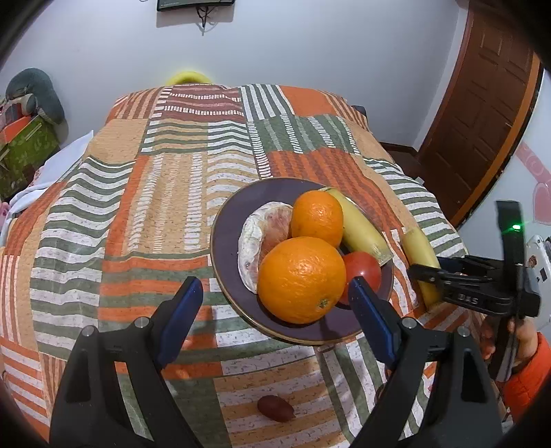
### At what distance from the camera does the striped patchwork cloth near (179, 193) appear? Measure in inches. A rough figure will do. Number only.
10

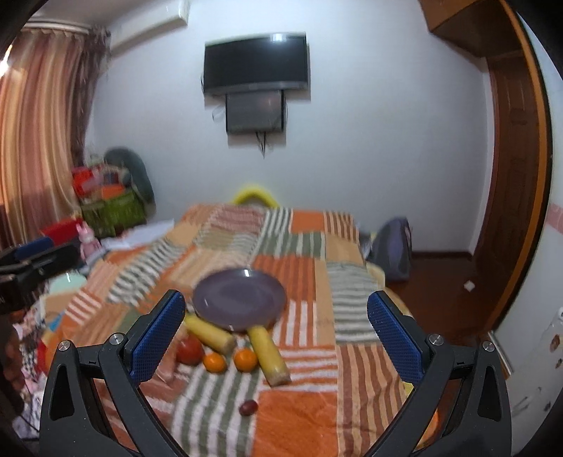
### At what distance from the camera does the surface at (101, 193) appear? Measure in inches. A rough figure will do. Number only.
47

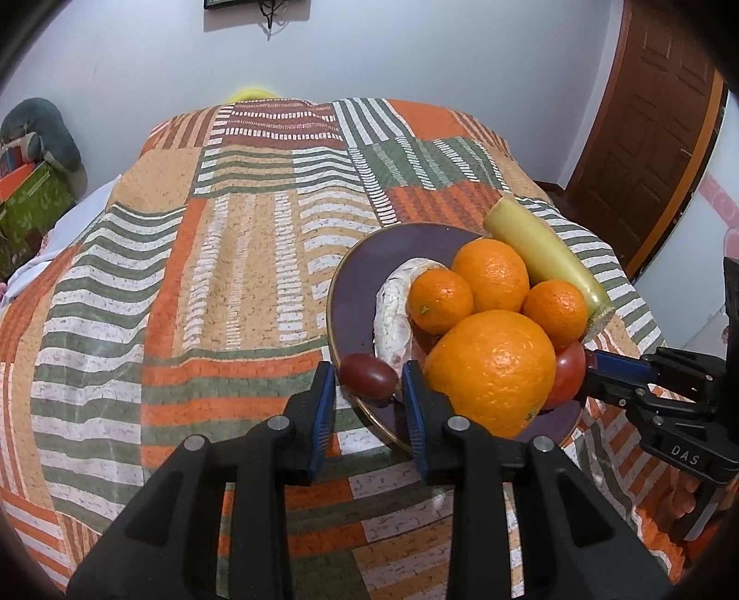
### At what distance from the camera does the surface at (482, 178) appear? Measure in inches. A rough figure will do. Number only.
13

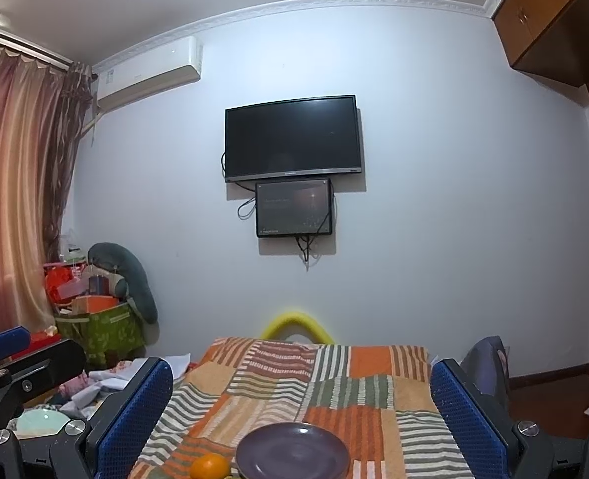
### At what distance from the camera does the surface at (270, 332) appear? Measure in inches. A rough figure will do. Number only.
64

